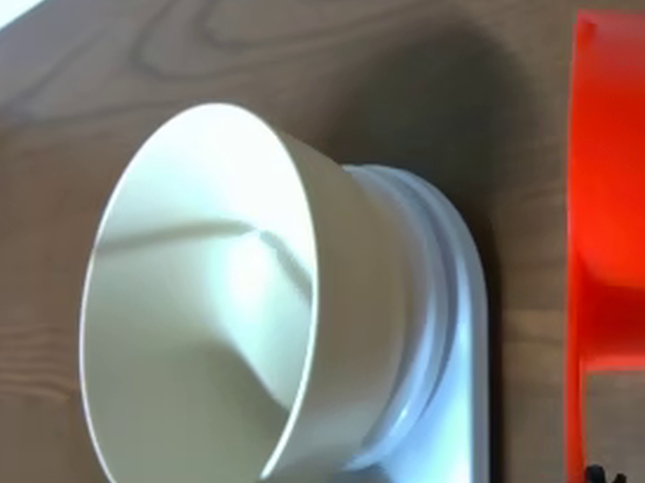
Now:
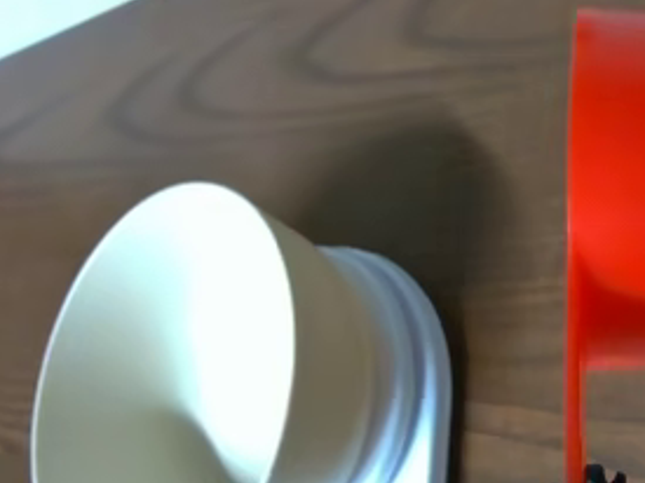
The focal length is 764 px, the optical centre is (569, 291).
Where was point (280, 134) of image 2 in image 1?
[294, 59]
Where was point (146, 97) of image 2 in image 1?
[160, 37]
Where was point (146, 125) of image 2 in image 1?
[163, 65]
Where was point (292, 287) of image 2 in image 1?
[309, 199]
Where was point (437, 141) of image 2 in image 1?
[452, 46]
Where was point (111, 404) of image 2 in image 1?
[153, 340]
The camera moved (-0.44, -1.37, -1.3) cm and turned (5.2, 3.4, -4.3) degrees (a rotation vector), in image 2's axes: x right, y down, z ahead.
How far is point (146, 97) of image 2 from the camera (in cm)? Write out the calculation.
Same point in image 1: (160, 37)
Lens distortion: small
With the camera's turn undone = (160, 37) rotated by (-5.2, -3.4, 4.3) degrees = (130, 73)
Shift in y = 73 − 97 = -24 px
Pixels from centre = 73 − 291 = -218 px
Depth = (focal length × move down − pixels from centre × move ahead) / shift = (764 × (-1.37) − (-218) × (-1.3)) / (-24) = (-1046.68 − 283.4) / (-24) = -1330.08 / (-24) = 55.4 cm
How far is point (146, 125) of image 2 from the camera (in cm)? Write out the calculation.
Same point in image 1: (163, 65)
Lens distortion: small
With the camera's turn undone = (163, 65) rotated by (-5.2, -3.4, 4.3) degrees = (130, 101)
Shift in y = 101 − 125 = -24 px
Pixels from centre = 101 − 291 = -190 px
Depth = (focal length × move down − pixels from centre × move ahead) / shift = (764 × (-1.37) − (-190) × (-1.3)) / (-24) = (-1046.68 − 247) / (-24) = -1293.68 / (-24) = 53.9 cm
